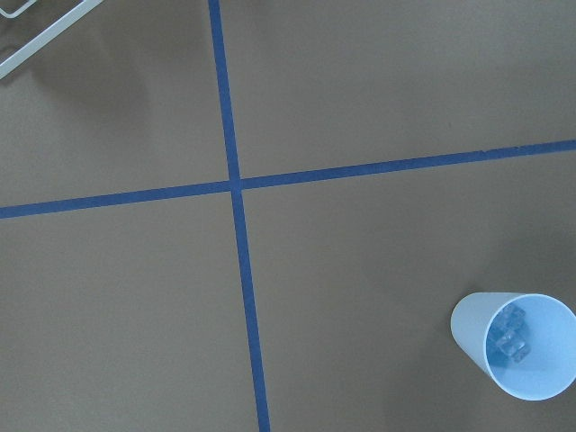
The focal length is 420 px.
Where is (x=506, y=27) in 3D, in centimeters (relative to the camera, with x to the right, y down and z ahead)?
(20.7, -18.2, 39.6)

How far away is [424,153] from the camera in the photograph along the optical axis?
1.279 feet

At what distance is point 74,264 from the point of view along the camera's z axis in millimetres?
376

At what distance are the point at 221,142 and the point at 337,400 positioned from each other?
258 mm

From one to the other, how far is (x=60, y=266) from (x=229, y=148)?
0.185 m

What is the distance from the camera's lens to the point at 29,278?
0.374 meters

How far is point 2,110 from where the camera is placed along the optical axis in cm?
37.8

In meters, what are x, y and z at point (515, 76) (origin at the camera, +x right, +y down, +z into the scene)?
(0.214, -0.134, 0.395)

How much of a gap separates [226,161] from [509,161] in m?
0.265

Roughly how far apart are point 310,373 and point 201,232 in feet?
0.532

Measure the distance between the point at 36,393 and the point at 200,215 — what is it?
0.216 m

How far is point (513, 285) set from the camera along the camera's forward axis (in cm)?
39.0

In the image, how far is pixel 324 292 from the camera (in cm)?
38.3

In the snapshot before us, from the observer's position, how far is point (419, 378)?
0.384 metres

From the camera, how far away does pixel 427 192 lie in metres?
0.389

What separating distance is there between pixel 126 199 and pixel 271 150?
5.45 inches

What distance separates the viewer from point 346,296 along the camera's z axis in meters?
0.384

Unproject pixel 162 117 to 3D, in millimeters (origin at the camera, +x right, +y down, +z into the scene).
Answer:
(-115, -92, 382)
